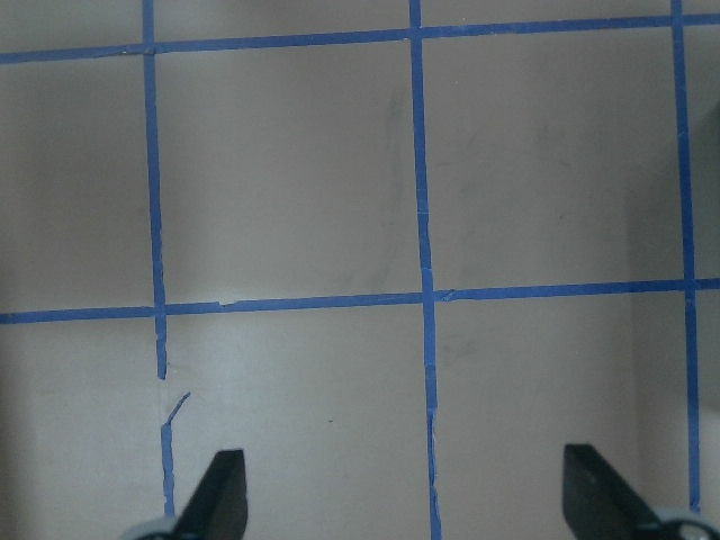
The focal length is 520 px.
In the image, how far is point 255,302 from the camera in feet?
1.576

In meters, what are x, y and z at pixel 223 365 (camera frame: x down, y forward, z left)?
(0.091, 0.482, 0.133)

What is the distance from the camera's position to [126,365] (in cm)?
48.2

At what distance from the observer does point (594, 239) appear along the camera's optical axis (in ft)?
1.563

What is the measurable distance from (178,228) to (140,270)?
52mm

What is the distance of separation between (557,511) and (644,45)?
1.432 feet

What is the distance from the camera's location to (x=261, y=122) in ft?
1.563

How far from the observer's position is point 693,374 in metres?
0.478

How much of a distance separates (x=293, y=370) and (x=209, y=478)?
14.16 inches

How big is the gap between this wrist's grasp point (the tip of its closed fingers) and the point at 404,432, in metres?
0.337

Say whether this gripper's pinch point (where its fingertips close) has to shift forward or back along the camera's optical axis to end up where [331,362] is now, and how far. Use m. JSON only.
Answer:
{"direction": "forward", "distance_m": 0.321}

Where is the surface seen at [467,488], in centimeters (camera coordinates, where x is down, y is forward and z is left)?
(20.7, 48.3, -9.3)

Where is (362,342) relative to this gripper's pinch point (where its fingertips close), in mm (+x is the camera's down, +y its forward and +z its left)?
(10, 321, 15)

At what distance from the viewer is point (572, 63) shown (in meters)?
0.473

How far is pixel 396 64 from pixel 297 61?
0.090m

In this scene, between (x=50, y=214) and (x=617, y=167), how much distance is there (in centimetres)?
52.3

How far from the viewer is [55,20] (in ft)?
1.558

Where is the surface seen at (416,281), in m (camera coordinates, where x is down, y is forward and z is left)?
(0.014, 0.479, -0.046)

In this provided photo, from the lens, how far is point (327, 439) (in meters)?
0.483

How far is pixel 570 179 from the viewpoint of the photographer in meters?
0.476

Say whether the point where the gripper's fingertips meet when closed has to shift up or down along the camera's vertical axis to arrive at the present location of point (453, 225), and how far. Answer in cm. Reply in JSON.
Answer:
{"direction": "up", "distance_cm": 9.8}

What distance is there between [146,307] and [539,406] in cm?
37.4
